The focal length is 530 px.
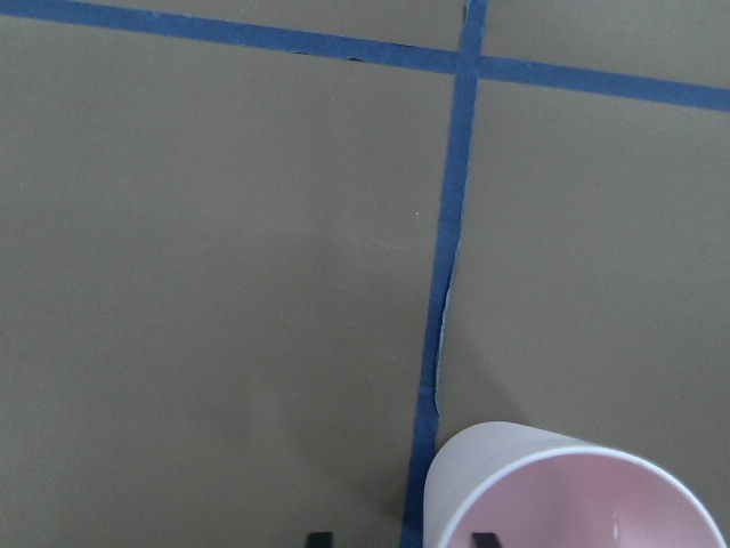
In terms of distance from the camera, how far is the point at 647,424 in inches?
8.46

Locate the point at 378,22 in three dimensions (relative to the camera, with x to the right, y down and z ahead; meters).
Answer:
(0.005, -0.107, 0.224)

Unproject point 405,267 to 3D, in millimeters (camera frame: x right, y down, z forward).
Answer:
(16, -4, 217)

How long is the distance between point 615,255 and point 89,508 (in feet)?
0.77

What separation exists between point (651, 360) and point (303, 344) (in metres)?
0.14

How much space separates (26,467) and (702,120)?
31.2 cm

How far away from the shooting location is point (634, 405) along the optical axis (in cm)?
21.5

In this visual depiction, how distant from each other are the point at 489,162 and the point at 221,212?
0.11 meters

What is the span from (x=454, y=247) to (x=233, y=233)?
0.09 m

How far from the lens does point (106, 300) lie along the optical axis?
214mm

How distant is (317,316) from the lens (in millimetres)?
216

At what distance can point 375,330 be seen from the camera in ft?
0.71

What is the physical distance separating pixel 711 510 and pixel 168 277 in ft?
0.79

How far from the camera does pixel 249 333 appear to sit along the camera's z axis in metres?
0.21

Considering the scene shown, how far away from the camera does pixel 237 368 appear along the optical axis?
0.701ft

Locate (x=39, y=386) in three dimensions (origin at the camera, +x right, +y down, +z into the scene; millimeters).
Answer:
(-131, 44, 212)

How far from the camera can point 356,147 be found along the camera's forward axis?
0.723ft

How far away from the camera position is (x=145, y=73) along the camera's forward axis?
0.22 meters
